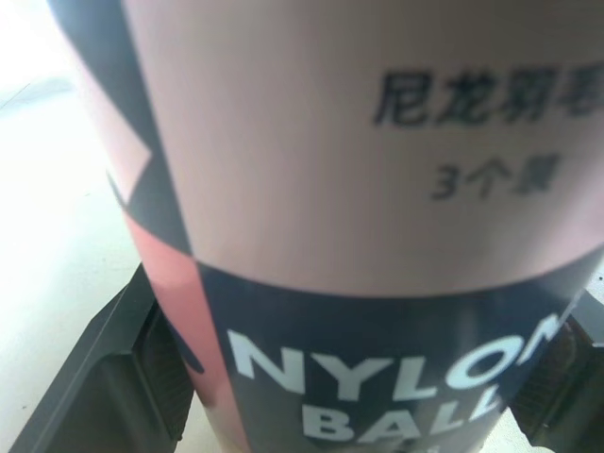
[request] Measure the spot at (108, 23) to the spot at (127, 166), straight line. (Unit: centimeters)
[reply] About 1.8 cm.
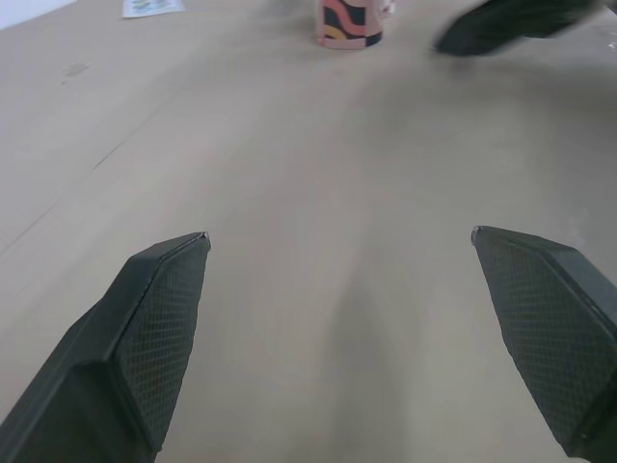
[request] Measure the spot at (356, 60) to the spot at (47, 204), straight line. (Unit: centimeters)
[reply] About 25.9 cm.
